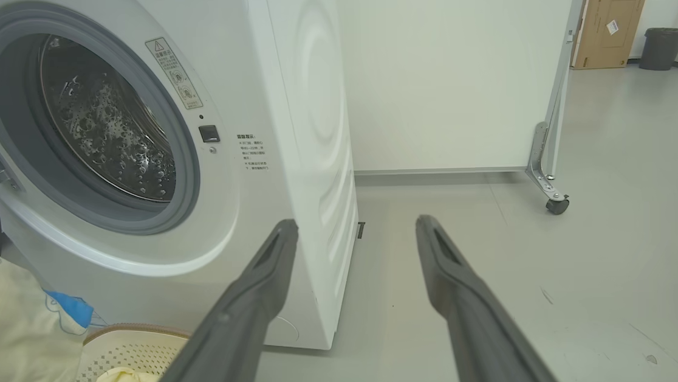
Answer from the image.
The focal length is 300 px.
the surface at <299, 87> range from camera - 40.2 cm
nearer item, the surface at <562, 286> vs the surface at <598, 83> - the surface at <562, 286>
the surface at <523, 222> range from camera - 84.7 cm
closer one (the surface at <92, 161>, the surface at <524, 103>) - the surface at <92, 161>
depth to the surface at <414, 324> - 62.2 cm
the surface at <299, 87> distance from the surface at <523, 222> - 77.2 cm
